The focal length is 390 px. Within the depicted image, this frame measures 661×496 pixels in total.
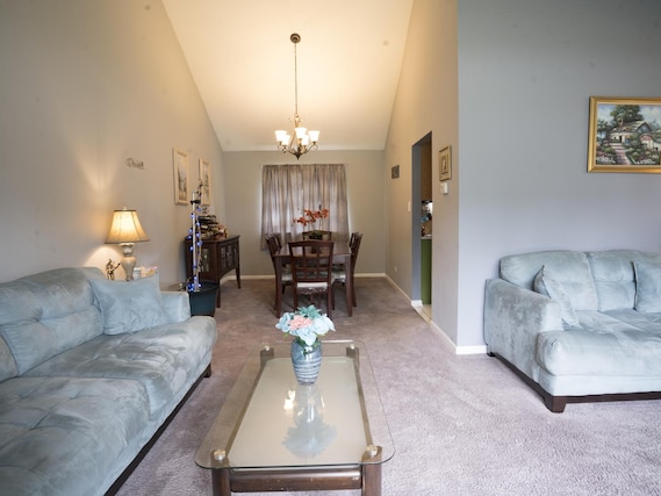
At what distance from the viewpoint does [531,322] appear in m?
2.52

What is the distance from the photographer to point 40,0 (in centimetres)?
259

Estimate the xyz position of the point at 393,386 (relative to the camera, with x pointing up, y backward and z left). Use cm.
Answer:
(-96, -269, -44)

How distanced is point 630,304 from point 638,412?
38.2 inches

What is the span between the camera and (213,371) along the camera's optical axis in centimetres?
303

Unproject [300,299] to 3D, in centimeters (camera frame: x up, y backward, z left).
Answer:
(-72, -548, 42)

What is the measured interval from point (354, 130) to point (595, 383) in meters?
5.33

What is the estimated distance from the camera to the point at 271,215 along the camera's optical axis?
7195mm

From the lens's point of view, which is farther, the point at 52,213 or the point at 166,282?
the point at 166,282

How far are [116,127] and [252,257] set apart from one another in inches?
156

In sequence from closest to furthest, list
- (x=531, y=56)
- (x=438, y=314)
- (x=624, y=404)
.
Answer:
(x=624, y=404)
(x=531, y=56)
(x=438, y=314)

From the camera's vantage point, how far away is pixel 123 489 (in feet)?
5.66

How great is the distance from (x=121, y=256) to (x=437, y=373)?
2889mm

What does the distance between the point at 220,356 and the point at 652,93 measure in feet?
14.0

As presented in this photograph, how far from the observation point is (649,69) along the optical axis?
314 cm

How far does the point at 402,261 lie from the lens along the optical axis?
18.2 feet

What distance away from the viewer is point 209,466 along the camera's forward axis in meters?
1.30

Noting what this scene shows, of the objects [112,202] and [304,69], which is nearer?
[112,202]

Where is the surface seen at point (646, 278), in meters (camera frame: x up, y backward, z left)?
(-0.23, -2.85, -2.39)

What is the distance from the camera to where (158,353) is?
7.18 feet

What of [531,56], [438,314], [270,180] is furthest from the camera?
[270,180]

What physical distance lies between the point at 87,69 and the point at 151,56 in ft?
4.18

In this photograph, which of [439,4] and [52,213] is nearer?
[52,213]
